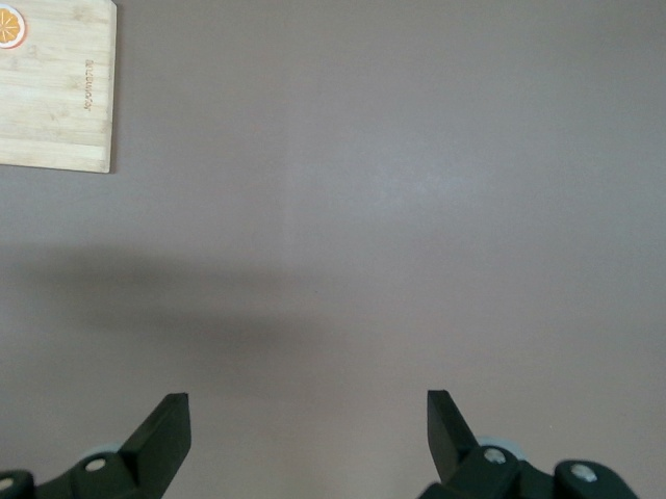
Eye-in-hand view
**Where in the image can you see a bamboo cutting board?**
(x=52, y=104)

